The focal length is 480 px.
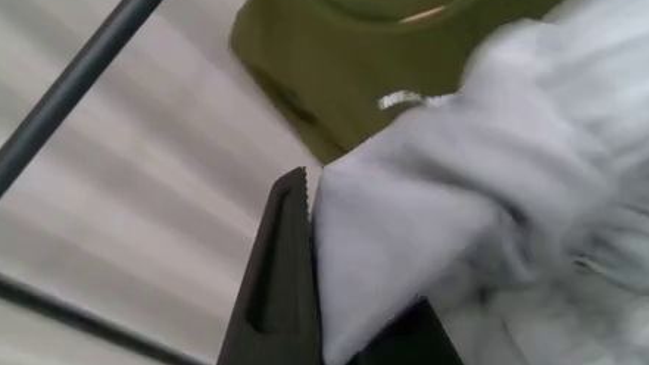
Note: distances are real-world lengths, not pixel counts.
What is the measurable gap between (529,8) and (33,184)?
94.8cm

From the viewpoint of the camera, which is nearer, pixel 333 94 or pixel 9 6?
pixel 333 94

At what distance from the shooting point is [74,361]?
3.757 feet

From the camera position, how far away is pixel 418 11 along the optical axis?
525 millimetres

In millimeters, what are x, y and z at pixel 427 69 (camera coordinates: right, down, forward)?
(121, -133, 583)

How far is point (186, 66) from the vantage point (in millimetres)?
1037

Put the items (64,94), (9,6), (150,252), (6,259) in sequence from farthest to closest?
(150,252) > (6,259) > (9,6) > (64,94)

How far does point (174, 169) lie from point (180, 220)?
0.141 metres

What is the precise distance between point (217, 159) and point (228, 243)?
0.841 ft

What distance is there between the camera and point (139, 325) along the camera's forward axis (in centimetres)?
119.9

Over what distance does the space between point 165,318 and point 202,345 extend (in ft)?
0.527

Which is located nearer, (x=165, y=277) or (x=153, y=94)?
(x=153, y=94)

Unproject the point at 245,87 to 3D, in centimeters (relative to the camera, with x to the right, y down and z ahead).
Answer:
(-18.2, -21.7, 108.6)

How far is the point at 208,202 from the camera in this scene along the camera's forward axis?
119.7cm

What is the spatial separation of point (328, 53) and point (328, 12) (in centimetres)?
5.8

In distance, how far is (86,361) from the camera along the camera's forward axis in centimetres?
116.4

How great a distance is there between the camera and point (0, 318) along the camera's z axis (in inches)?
39.16

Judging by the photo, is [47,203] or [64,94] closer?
[64,94]

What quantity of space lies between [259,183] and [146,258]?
349mm

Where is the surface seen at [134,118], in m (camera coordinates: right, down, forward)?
(-0.416, -0.141, 1.013)

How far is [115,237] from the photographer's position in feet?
3.612

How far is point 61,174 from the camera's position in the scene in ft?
3.195

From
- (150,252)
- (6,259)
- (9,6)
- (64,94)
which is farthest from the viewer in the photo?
(150,252)
